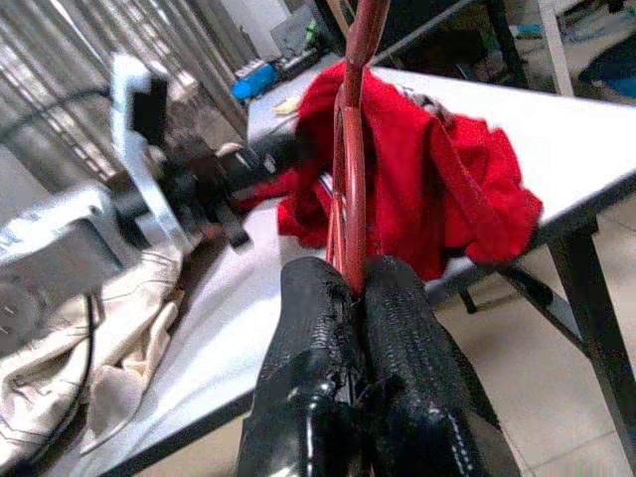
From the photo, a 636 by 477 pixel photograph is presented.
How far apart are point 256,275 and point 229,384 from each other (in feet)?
0.40

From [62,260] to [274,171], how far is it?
0.457ft

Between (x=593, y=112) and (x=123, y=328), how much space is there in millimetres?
422

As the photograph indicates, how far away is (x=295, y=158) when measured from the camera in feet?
0.91

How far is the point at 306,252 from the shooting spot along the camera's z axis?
0.36 metres

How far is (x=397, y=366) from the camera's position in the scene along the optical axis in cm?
6.0

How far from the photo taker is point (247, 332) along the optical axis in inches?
11.91

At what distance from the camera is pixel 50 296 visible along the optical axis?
0.765 feet

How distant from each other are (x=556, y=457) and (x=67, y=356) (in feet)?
2.83

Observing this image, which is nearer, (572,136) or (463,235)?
(463,235)

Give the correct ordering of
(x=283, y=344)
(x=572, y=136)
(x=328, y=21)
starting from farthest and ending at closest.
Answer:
1. (x=328, y=21)
2. (x=572, y=136)
3. (x=283, y=344)

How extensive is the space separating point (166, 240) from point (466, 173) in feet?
0.60

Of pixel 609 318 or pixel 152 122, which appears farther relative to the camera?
pixel 609 318

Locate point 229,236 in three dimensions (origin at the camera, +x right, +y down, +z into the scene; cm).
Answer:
(-5.6, 0.0, 26.2)

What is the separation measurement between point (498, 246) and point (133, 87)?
21.4cm

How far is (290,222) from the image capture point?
39.0 cm

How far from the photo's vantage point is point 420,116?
206mm

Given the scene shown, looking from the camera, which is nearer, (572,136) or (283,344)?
(283,344)

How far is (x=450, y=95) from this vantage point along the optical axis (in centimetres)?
47.0

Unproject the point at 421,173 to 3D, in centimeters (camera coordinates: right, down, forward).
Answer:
(5.6, -3.3, 21.1)

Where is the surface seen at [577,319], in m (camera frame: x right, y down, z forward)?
(0.256, 0.082, 0.388)

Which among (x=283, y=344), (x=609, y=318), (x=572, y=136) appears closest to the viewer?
(x=283, y=344)

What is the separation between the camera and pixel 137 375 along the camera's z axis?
33.5cm
